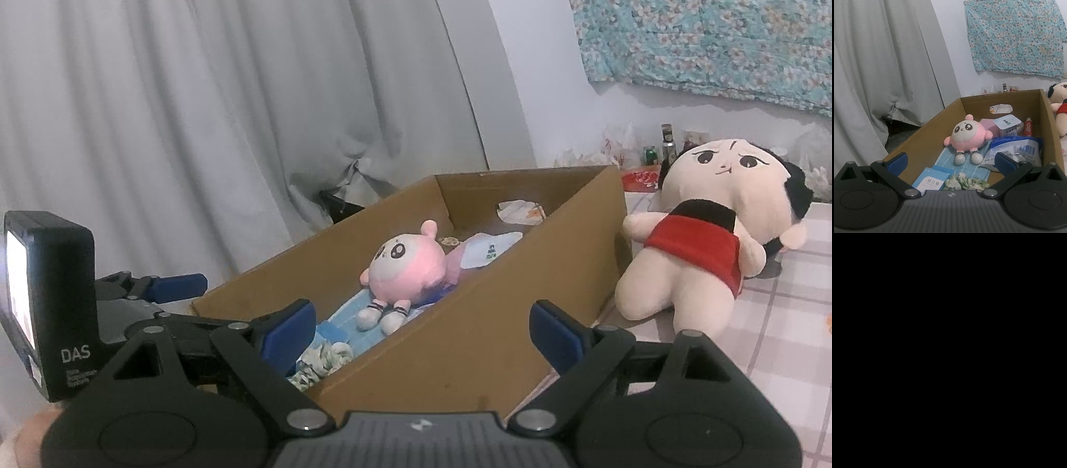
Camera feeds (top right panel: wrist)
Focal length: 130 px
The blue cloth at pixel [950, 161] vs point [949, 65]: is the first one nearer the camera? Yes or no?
yes
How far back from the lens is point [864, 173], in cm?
7.6 cm
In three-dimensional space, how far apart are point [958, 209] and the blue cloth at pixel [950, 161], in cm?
22.1 cm
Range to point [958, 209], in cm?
4.9 cm
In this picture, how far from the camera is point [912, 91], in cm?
143.9 cm
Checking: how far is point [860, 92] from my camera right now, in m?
1.090 m
